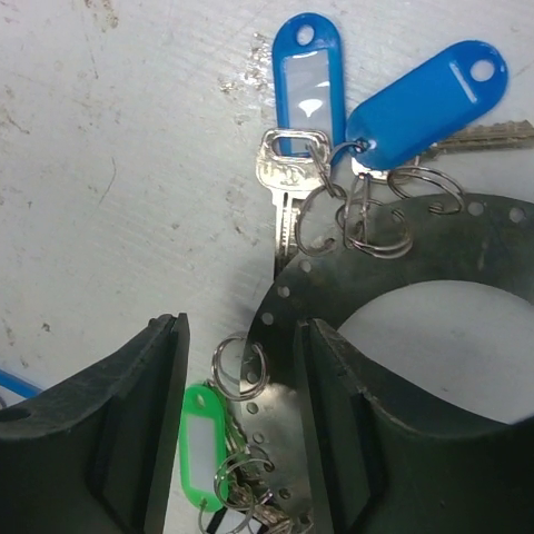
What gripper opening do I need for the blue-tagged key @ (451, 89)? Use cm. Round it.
approximately 2 centimeters
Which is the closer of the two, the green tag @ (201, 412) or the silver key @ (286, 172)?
the silver key
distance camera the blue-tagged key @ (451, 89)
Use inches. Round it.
approximately 5 inches
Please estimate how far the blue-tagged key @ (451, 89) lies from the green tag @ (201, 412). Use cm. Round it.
approximately 14 centimeters
